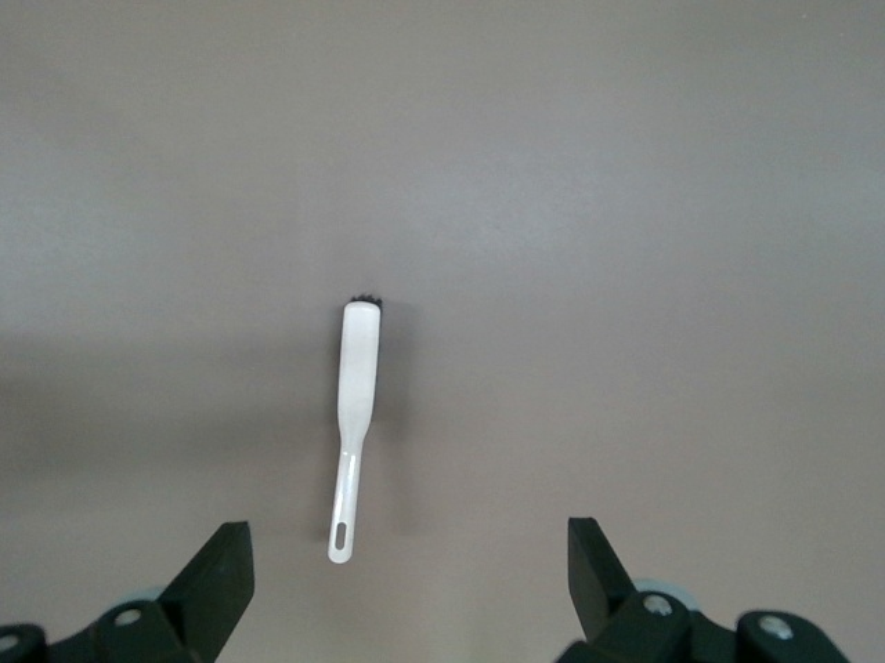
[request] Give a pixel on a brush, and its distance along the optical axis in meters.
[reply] x=356, y=415, 0.585m
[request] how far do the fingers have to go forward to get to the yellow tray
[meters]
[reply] not visible
